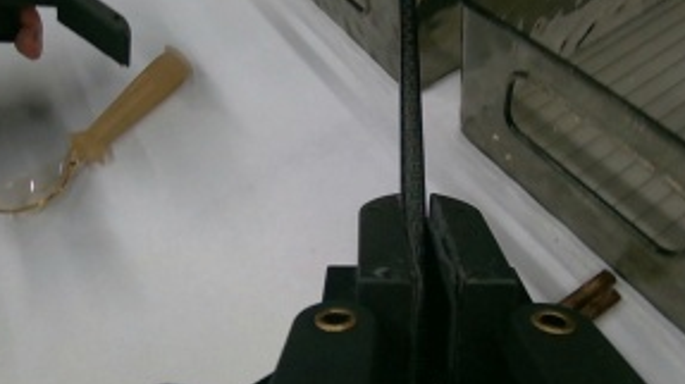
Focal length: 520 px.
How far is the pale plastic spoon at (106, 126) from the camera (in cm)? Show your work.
Real size ≈ 12.4 cm
Edge pixels: (1, 211), (187, 62)
Apparent size = √((187 - 1)² + (211 - 62)²) = 238 px
Distance = focal length × real size / apparent size = 520 × 12.4 / 238 = 27.1 cm
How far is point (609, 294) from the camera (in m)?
0.196
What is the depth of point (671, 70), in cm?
26.2
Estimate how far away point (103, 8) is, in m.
0.243
